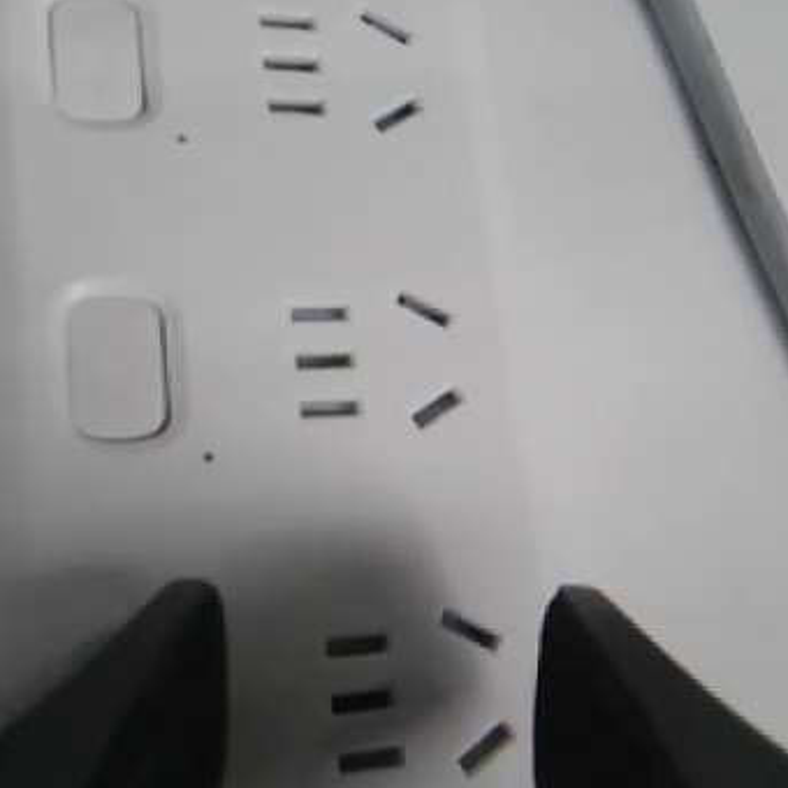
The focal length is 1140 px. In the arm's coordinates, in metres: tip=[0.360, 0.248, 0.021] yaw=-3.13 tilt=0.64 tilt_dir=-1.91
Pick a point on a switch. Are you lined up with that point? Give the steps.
Switch: at (93, 26)
Spot straight below the gripper: (360, 725)
Error right in the image ≈ -0.035 m
Error up in the image ≈ 0.081 m
Image right, in the arm's axes = (cos(yaw), sin(yaw)) = (cos(-3.13), sin(-3.13)) = (-1.000, -0.012)
Image up, in the arm's axes = (-sin(yaw), cos(yaw)) = (0.012, -1.000)
Move = error right * image right + error up * image up = -0.035 * (-1.000, -0.012) + 0.081 * (0.012, -1.000) = (0.036, -0.081) m
Target = tip + move = (0.360, 0.248) + (0.036, -0.081) = (0.396, 0.167) m
Length of the move = sqrt(0.036^2 + (-0.081)^2) = 0.089 m
Lined up (within 0.02 m)? 0.089 >= 0.02, so no
